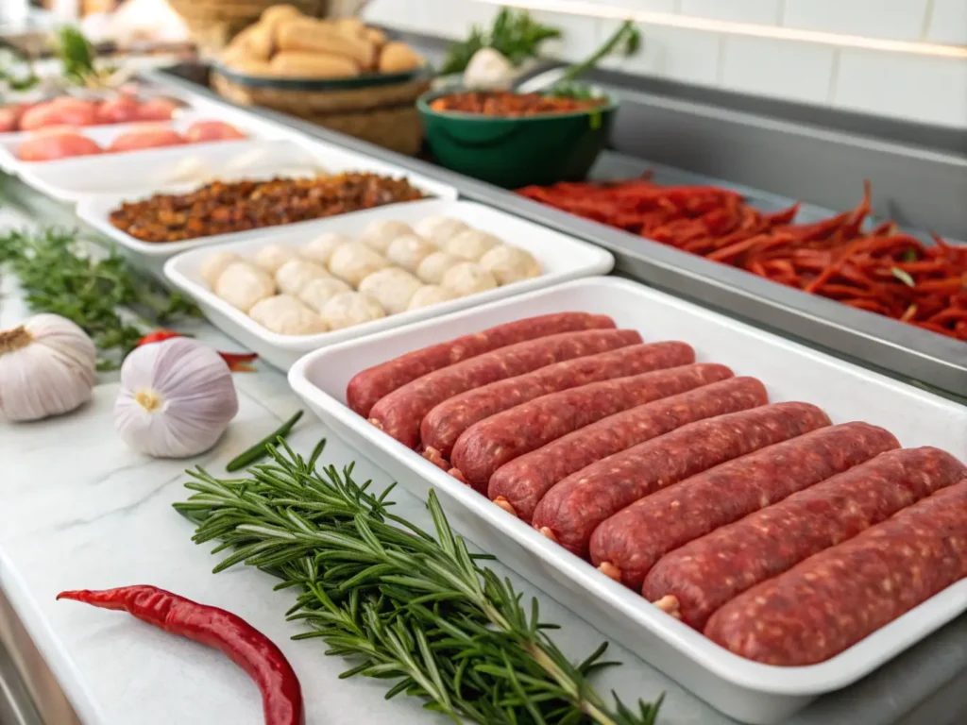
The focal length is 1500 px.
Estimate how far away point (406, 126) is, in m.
1.274
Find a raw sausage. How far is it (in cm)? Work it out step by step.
Pixel: (727, 495)
Endpoints: (591, 559), (881, 429)
Size in the image = sqrt((881 - 591)**2 + (559 - 429)**2) = 318 px
Actual size ~ 14.1 cm
Depth = focal length * actual size / size in the image = 1500 * 14.1 / 318 = 66.5 cm
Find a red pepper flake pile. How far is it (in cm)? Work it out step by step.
Pixel: (255, 205)
Endpoints: (113, 223), (415, 188)
Size in the image = sqrt((415 - 113)**2 + (223 - 188)**2) = 304 px
Actual size ~ 20.1 cm
Depth = focal length * actual size / size in the image = 1500 * 20.1 / 304 = 99.2 cm
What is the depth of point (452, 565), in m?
0.650
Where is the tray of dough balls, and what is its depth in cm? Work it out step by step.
Pixel: (373, 273)
Endpoints: (179, 288), (609, 253)
Size in the image = sqrt((609 - 179)**2 + (288 - 253)**2) = 431 px
Actual size ~ 25.9 cm
Depth = focal length * actual size / size in the image = 1500 * 25.9 / 431 = 90.1 cm
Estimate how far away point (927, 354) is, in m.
0.744
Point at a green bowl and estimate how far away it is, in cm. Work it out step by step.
Pixel: (517, 143)
Endpoints: (427, 139), (602, 147)
Size in the image = sqrt((602 - 427)**2 + (147 - 139)**2) = 175 px
Actual size ~ 12.8 cm
Depth = focal length * actual size / size in the image = 1500 * 12.8 / 175 = 109.7 cm
